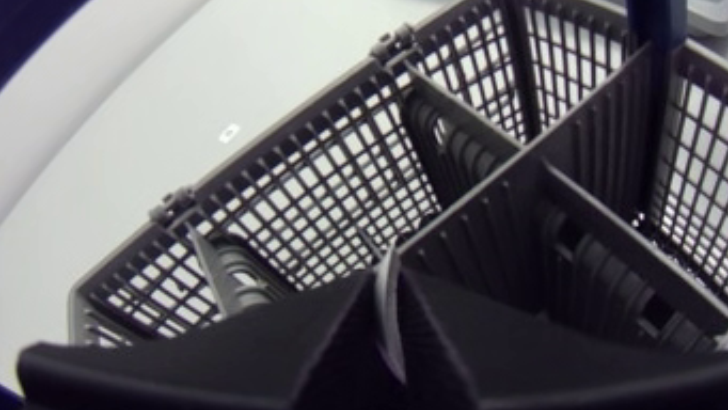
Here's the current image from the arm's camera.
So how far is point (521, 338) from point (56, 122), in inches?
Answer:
24.2 inches
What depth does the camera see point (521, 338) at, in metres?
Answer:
0.061 metres
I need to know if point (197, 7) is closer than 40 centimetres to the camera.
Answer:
No
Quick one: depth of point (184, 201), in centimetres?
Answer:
16.9 centimetres
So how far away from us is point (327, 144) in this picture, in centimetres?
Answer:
18.0 centimetres
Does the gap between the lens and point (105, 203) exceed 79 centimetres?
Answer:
No
